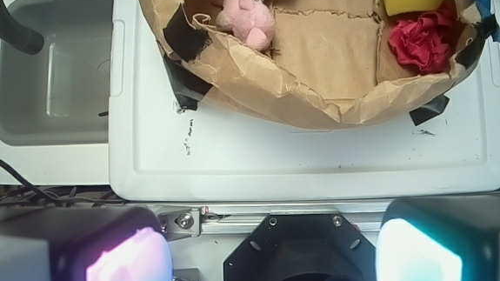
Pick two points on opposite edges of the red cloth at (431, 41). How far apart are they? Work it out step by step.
True span ≈ 5.3 cm
Edges: (394, 54), (454, 34)
Apparent span = √((454 - 394)² + (54 - 34)²) = 63 px
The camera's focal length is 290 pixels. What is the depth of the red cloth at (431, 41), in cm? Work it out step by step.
Depth = focal length × true span / apparent span = 290 × 5.3 / 63 = 24.4 cm
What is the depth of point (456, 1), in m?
0.201
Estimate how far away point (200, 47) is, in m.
0.170
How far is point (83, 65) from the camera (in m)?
0.310
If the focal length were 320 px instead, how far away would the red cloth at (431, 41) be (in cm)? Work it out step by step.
Depth = focal length × true span / apparent span = 320 × 5.3 / 63 = 26.9 cm
